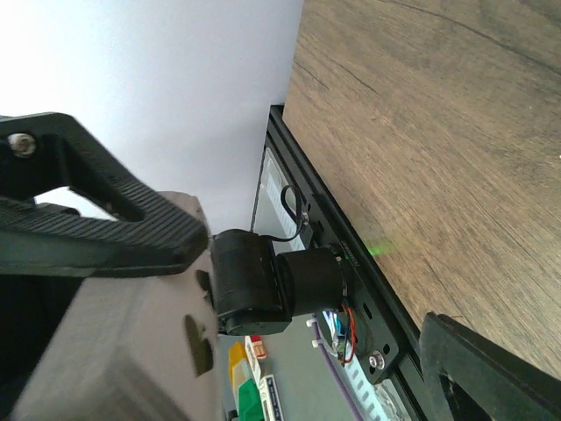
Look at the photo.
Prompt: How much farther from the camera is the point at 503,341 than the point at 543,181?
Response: 2.6 cm.

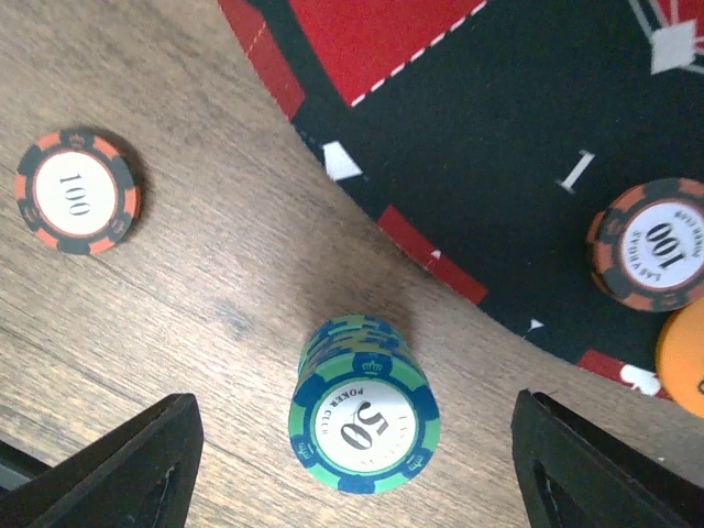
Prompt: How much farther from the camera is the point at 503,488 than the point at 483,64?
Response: 2.7 cm.

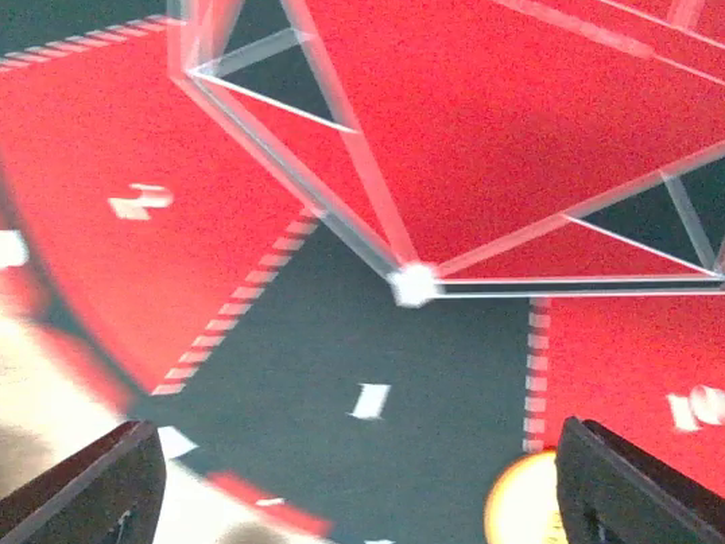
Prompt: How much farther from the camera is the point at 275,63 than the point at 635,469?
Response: 11.6 cm.

